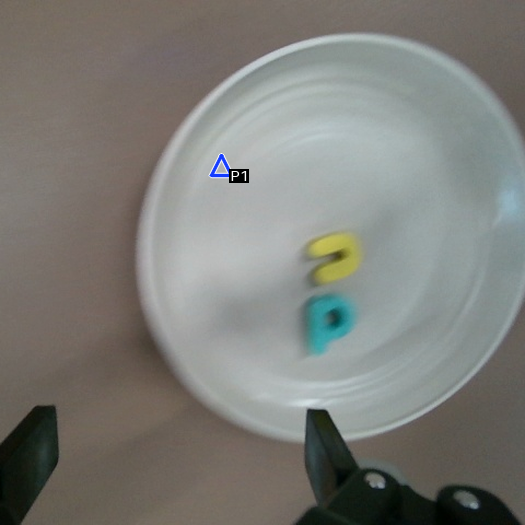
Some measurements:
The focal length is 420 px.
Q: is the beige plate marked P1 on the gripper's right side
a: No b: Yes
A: b
